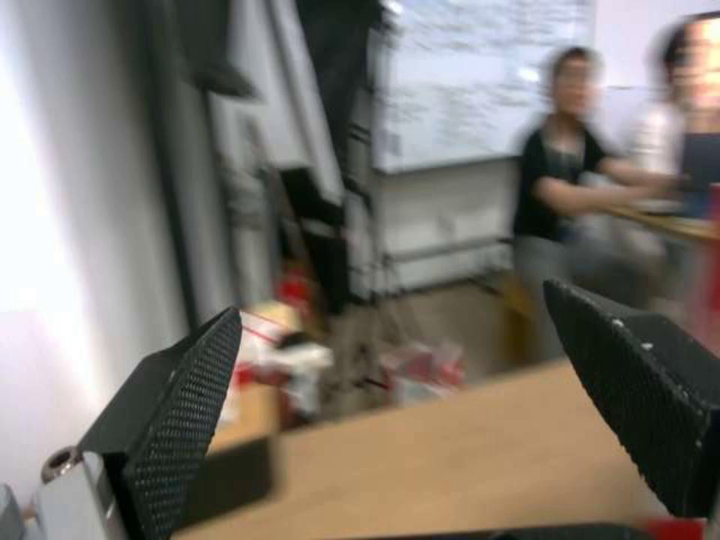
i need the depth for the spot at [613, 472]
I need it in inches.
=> 18.0
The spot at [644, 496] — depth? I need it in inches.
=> 16.9
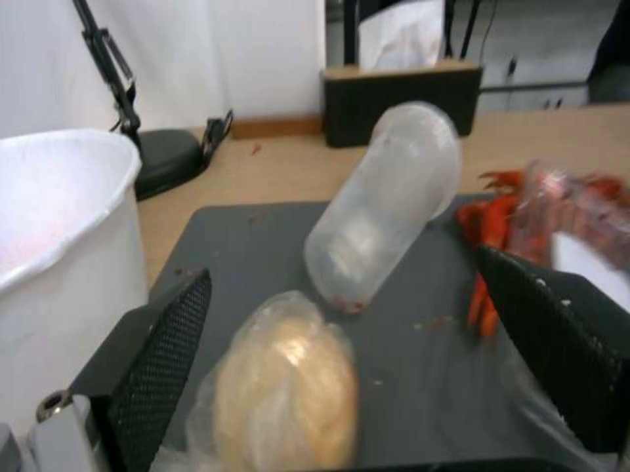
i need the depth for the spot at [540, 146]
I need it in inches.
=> 17.8
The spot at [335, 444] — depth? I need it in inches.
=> 5.8
